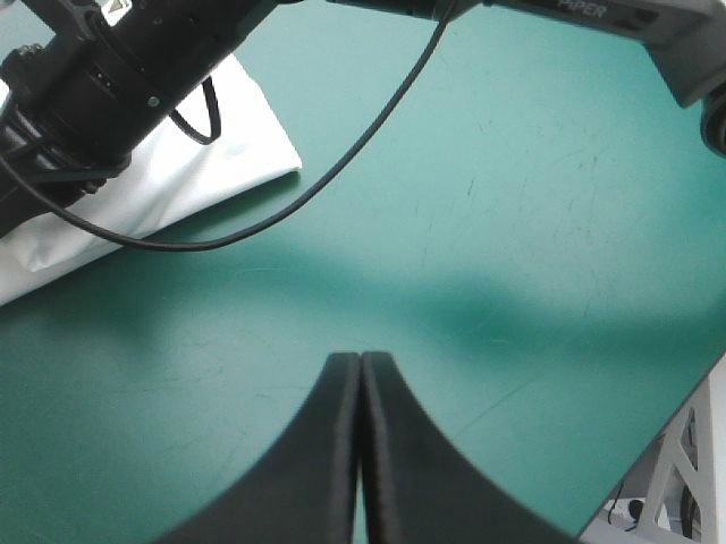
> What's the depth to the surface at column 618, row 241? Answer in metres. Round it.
0.48 m
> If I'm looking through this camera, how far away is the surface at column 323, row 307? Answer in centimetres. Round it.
41 cm
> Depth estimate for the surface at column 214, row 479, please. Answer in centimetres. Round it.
35 cm
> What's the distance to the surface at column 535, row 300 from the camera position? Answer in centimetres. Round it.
44 cm
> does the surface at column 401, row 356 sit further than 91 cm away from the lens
no
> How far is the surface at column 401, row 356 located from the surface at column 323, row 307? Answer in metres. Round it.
0.07 m
